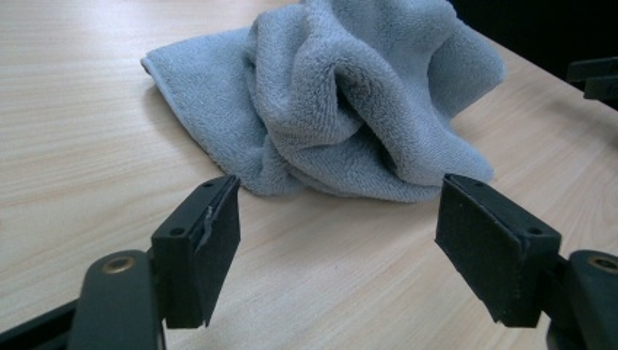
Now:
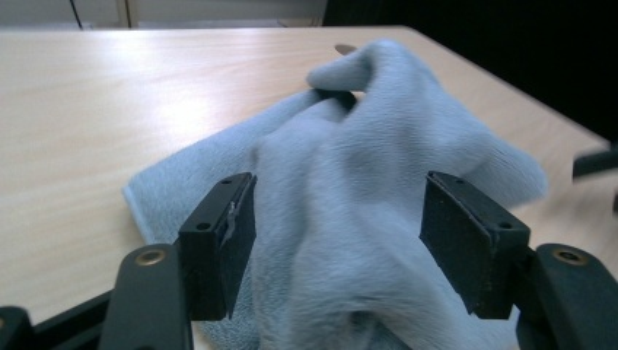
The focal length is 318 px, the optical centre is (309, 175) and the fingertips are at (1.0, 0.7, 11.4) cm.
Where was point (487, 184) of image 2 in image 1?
[454, 66]
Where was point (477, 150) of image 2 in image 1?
[441, 21]
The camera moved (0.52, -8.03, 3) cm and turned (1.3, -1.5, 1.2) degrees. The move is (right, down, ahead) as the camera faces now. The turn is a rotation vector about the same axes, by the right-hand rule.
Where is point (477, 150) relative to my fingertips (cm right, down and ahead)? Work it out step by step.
In image 1: (441, 21)
Lens distortion: small
With the camera's turn undone = (441, 21) rotated by (-1.3, 1.5, -1.2) degrees = (446, 25)
Parallax in y = 25 − 150 = -125 px
Pixels from centre = 25 − 175 = -150 px
Depth = (focal length × move down − pixels from centre × move ahead) / parallax = (318 × (-8.03) − (-150) × 3) / (-125) = (-2553.54 − (-450)) / (-125) = -2103.54 / (-125) = 16.8 cm
Right of the camera = (x − centre x) × depth / focal length = (477 − 309) × 16.8 / 318 = 8.9 cm
Down from the camera = (y − centre y) × depth / focal length = (150 − 175) × 16.8 / 318 = -1.3 cm
From the fingertips = (right, down, depth) − fingertips = (8.9, -1.3, 16.8) − (1.0, 0.7, 11.4) = (7.9, -2.0, 5.4) cm
Between the fingers? no
